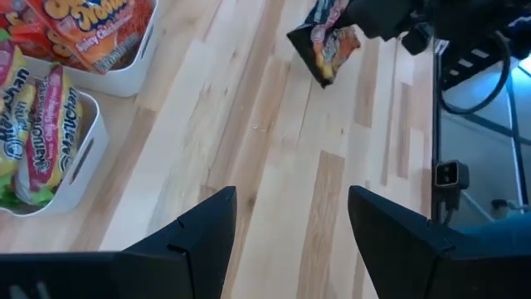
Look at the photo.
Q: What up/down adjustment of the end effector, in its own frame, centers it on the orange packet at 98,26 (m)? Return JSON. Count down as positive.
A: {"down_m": -0.087}
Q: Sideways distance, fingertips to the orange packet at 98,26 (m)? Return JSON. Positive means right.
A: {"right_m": -0.204}
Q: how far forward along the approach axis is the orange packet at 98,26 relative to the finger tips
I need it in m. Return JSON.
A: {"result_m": 0.235}
